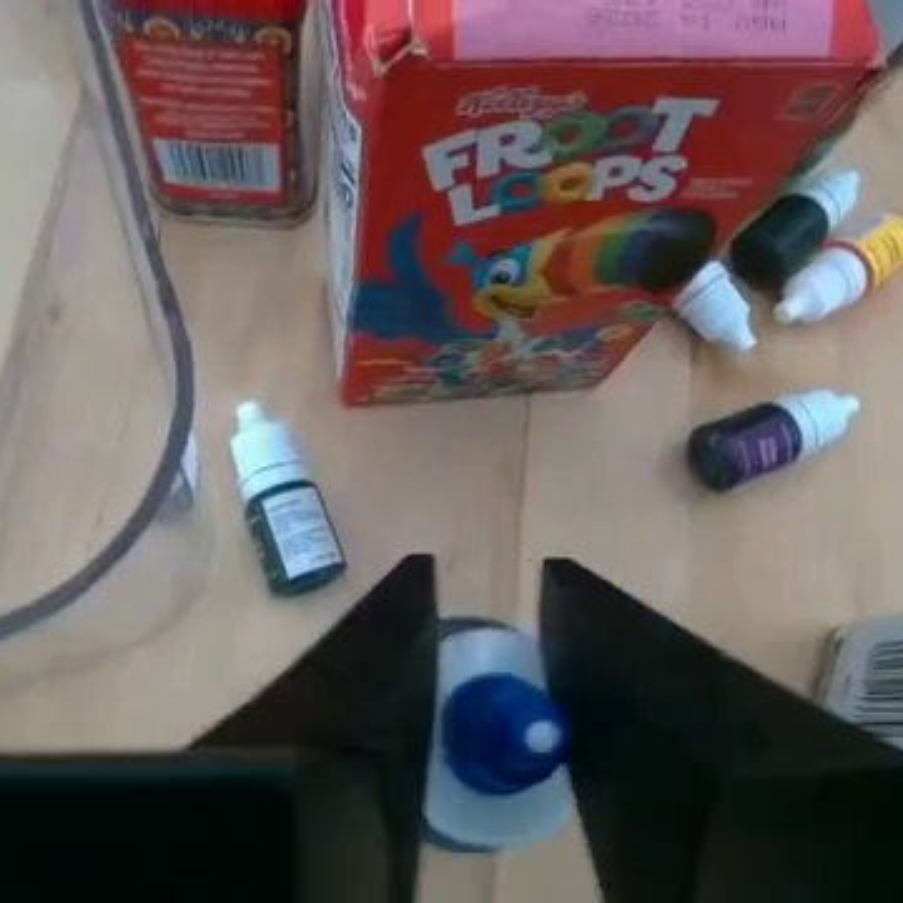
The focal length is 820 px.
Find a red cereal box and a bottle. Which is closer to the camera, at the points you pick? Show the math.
Red cereal box: pixel (570, 136), depth ~ 12.4 cm
Bottle: pixel (287, 512), depth ~ 19.5 cm
Depths: 12.4 < 19.5
Closer: red cereal box
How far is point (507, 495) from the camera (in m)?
0.218
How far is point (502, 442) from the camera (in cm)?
22.2
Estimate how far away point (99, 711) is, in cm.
19.0
